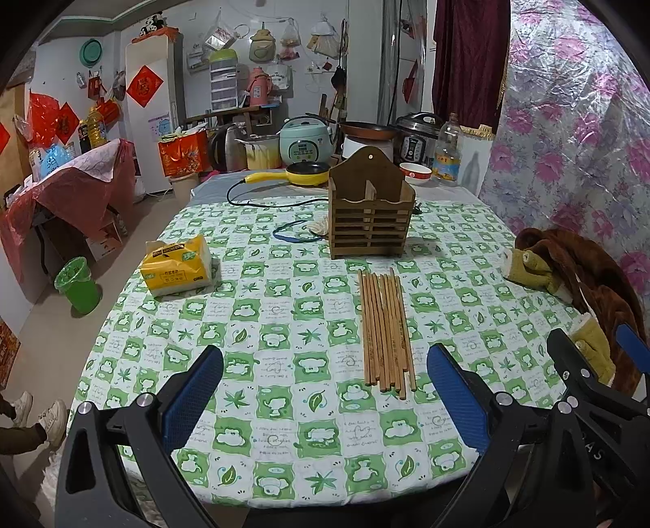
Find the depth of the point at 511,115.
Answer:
0.514 meters
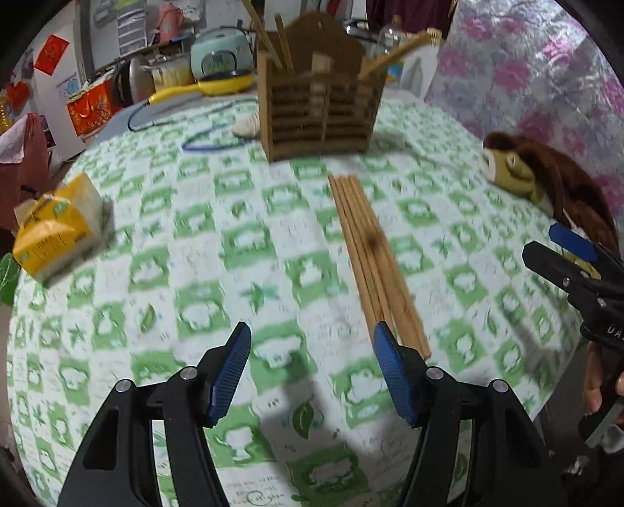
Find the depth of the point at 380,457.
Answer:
0.117 meters
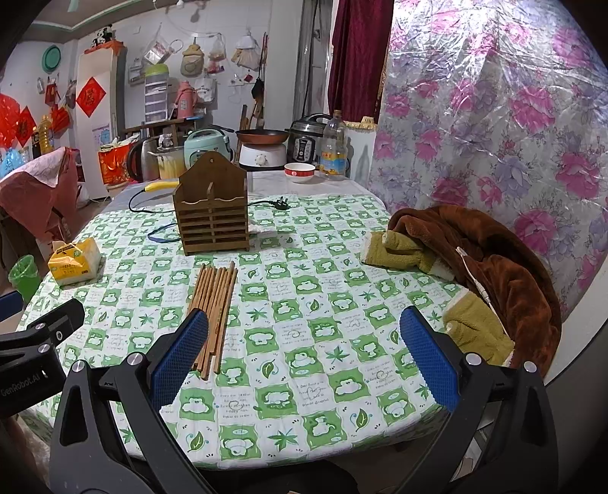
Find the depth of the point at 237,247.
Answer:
0.469 meters
